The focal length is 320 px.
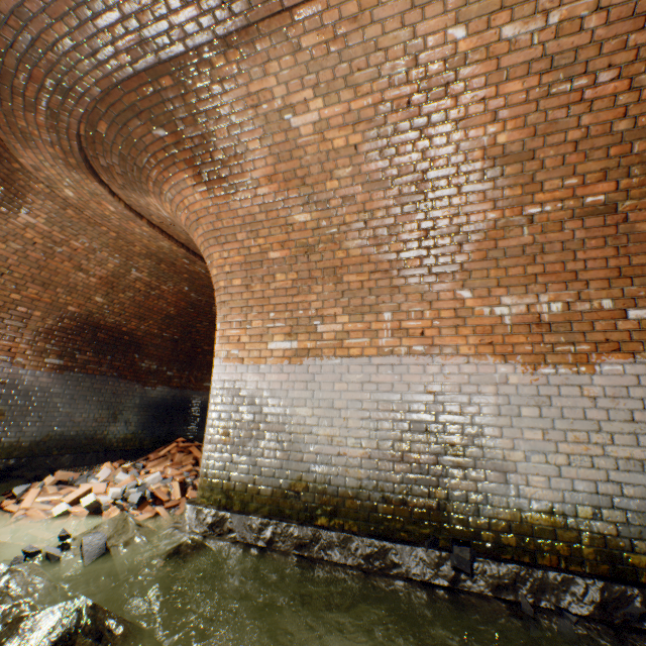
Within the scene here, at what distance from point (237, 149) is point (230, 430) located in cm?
317

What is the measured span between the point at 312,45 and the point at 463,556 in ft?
14.5

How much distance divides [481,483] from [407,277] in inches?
80.2

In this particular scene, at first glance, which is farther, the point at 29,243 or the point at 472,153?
the point at 29,243

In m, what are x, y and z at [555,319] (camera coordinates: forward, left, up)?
(2.90, -2.09, 0.03)

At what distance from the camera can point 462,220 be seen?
3209 mm

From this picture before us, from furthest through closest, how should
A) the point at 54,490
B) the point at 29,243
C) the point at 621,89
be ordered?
the point at 29,243 > the point at 54,490 > the point at 621,89

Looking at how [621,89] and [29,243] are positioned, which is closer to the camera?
[621,89]

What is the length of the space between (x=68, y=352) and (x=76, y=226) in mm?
2721

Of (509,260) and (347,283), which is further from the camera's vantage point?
(347,283)

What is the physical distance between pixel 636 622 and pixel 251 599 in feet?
8.98

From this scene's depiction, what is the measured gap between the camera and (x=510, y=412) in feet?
9.36

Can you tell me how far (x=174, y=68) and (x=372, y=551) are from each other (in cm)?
481

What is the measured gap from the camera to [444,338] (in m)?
3.20

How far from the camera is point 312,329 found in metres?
3.71

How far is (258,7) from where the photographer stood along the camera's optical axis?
2512 mm

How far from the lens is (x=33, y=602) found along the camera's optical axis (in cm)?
213

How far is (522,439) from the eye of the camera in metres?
2.77

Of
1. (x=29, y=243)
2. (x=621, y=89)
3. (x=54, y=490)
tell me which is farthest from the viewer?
(x=29, y=243)

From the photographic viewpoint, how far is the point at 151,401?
8656 millimetres

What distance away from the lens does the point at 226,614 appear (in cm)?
224

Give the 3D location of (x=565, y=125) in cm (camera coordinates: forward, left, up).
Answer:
(274, -206, 167)

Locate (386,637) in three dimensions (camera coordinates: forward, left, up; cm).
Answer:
(224, -44, -218)
